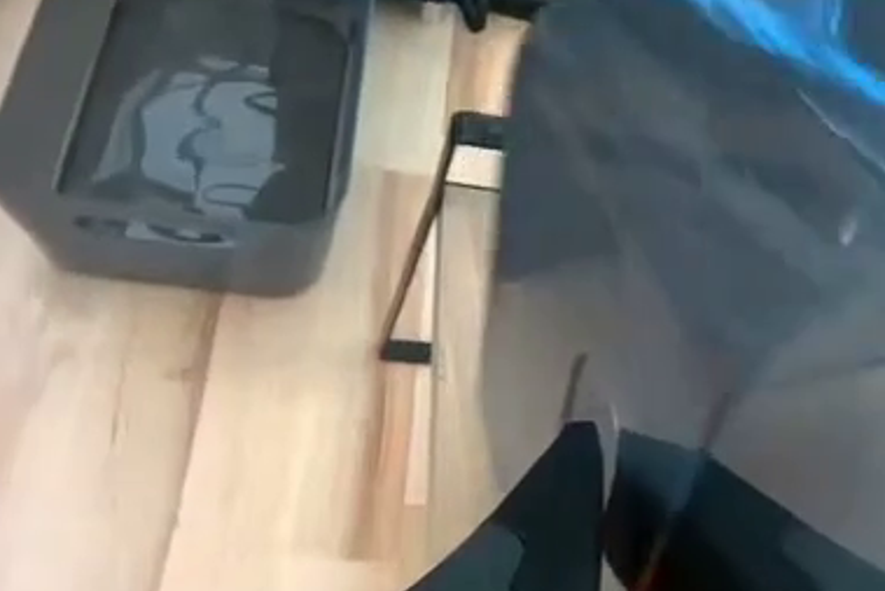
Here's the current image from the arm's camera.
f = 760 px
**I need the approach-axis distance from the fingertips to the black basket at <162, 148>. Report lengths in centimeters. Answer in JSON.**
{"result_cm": 28.7}

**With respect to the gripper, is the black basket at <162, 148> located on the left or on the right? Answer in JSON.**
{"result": "left"}

